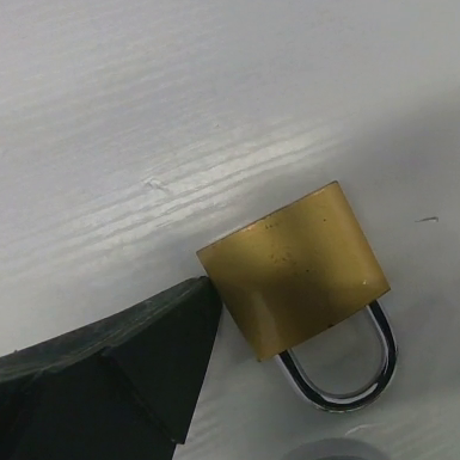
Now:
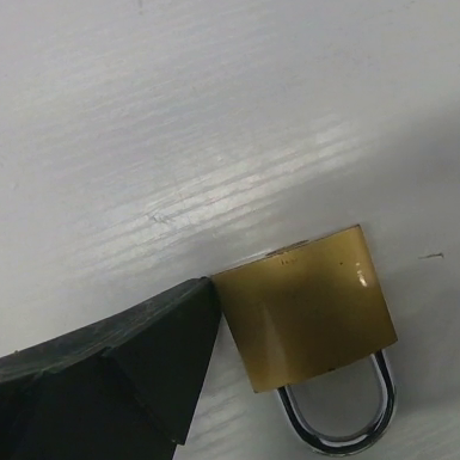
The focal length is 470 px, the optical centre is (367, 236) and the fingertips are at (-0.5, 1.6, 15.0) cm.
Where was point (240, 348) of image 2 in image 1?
[240, 323]
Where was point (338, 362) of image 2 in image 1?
[335, 317]
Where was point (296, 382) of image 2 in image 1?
[297, 344]
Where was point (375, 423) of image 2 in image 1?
[378, 377]
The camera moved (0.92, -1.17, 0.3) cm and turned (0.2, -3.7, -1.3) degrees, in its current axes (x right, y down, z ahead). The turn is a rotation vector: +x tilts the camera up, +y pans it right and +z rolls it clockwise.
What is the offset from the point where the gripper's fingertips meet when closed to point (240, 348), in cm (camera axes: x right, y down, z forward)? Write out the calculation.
Match in image 1: (240, 323)
Lens distortion: small
Without the rotation = (240, 323) rotated by (-0.2, 3.7, 1.3) degrees = (270, 321)
Shift in x = 270 - 240 = 30 px
Pixels from centre = 270 - 367 = -97 px
Depth = (focal length * move right - pixels from centre * move ahead) / shift = (470 * 0.92 - (-97) * 0.3) / 30 = (432.4 - (-29.1)) / 30 = 461.5 / 30 = 15.4 cm
Right of the camera = (x - centre x) * depth / focal length = (240 - 367) * 15.4 / 470 = -4.2 cm
Down from the camera = (y - centre y) * depth / focal length = (348 - 236) * 15.4 / 470 = 3.7 cm
From the fingertips = (right, down, depth) - fingertips = (-4.2, 3.7, 15.4) - (-0.5, 1.6, 15.0) = (-3.7, 2.1, 0.4) cm
Between the fingers? maybe
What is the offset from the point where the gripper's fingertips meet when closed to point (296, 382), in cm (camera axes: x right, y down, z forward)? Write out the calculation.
Match in image 1: (297, 344)
Lens distortion: small
Without the rotation = (297, 344) rotated by (-0.2, 3.7, 1.3) degrees = (325, 344)
Shift in y = 344 - 382 = -38 px
Pixels from centre = 344 - 236 = 108 px
Depth = (focal length * move down - pixels from centre * move ahead) / shift = (470 * (-1.17) - 108 * 0.3) / (-38) = (-549.9 - 32.4) / (-38) = -582.3 / (-38) = 15.3 cm
Right of the camera = (x - centre x) * depth / focal length = (296 - 367) * 15.3 / 470 = -2.3 cm
Down from the camera = (y - centre y) * depth / focal length = (382 - 236) * 15.3 / 470 = 4.8 cm
From the fingertips = (right, down, depth) - fingertips = (-2.3, 4.8, 15.3) - (-0.5, 1.6, 15.0) = (-1.8, 3.2, 0.3) cm
Between the fingers? no
